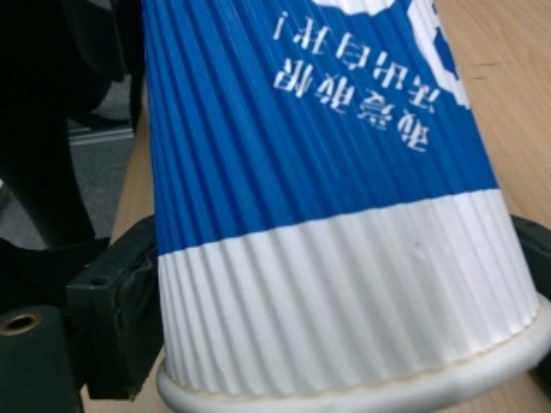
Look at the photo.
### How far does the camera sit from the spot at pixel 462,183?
Close to 0.053 meters.

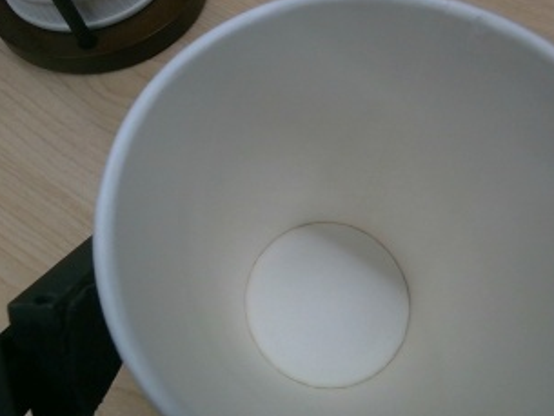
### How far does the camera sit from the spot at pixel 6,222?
Close to 0.156 meters.

